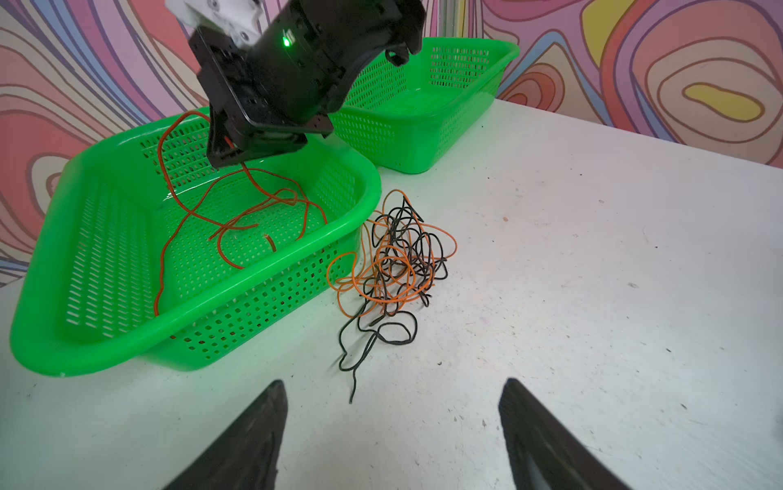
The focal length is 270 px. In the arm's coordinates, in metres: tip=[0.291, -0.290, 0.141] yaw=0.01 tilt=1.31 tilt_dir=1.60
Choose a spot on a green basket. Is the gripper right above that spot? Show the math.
Green basket: at (85, 322)
Going straight down, the gripper lands at: (406, 478)
Offset right in the picture ≈ -0.227 m
Offset up in the picture ≈ 0.073 m
Picture right, in the arm's axes = (cos(yaw), sin(yaw)) = (cos(0.01), sin(0.01)) = (1.000, 0.010)
Picture up, in the arm's axes = (-sin(yaw), cos(yaw)) = (-0.010, 1.000)
Move = offset right · picture right + offset up · picture up = -0.227 · (1.000, 0.010) + 0.073 · (-0.010, 1.000) = (-0.228, 0.071) m
Goal = tip + move = (0.291, -0.290) + (-0.228, 0.071) = (0.063, -0.219) m
Length of the move = √((-0.228)² + 0.071²) = 0.239 m
Lined up (within 0.02 m)? 0.239 ≥ 0.02, so no
